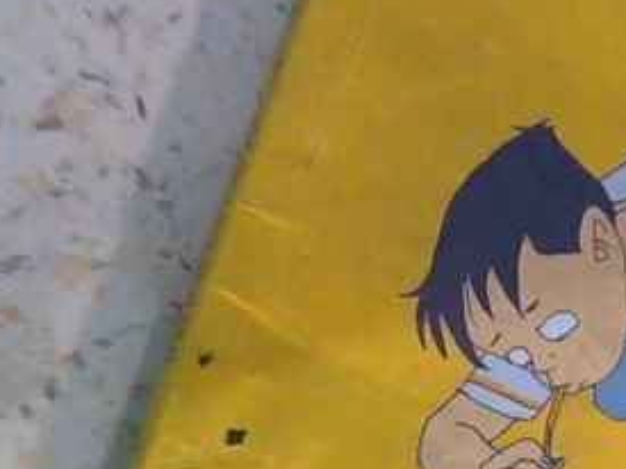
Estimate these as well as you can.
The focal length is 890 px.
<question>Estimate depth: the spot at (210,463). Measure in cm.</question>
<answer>Roughly 11.9cm.</answer>
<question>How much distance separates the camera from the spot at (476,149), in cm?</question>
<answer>The spot at (476,149) sits about 12.6cm away.</answer>
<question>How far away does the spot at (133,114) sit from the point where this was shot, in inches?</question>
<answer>About 5.1in from the camera.</answer>
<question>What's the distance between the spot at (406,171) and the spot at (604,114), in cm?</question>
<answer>About 3.2cm apart.</answer>
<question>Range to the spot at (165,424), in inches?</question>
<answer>Estimated at 4.7in.</answer>
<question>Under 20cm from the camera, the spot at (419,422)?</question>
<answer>yes</answer>
